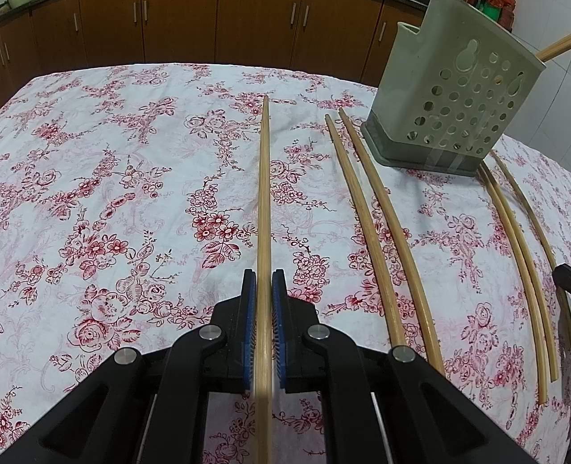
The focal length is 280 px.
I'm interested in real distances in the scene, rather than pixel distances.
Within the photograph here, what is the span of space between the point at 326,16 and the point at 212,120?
1180mm

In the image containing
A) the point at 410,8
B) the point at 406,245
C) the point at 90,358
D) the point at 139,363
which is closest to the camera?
the point at 139,363

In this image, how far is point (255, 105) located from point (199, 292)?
0.565ft

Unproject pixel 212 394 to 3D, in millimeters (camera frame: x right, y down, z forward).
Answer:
(-29, 69, 98)

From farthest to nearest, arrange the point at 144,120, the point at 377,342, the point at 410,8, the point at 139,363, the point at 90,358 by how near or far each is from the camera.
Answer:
the point at 410,8 → the point at 144,120 → the point at 377,342 → the point at 90,358 → the point at 139,363

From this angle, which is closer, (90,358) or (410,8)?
(90,358)

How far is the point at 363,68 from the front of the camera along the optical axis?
1173mm

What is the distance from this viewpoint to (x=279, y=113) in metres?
0.220

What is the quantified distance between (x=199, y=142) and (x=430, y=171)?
194mm

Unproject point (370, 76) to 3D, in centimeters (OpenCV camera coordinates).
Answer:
(45.4, -78.5, 120.7)

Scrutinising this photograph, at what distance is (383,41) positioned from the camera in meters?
1.041

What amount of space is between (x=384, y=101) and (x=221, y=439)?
0.235m

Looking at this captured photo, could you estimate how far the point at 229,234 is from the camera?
5.68 inches

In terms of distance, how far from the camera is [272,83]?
0.254m

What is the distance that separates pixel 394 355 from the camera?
0.069 metres

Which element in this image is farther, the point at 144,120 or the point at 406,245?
the point at 144,120

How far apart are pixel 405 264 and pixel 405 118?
0.337 feet

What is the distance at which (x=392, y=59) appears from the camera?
6.56 inches

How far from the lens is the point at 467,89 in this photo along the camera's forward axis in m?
0.146

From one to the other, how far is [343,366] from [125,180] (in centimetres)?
15.9

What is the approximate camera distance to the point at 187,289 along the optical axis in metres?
0.122

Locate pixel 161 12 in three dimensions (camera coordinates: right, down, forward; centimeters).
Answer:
(-54.9, -99.2, 85.8)

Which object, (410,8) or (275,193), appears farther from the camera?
(410,8)
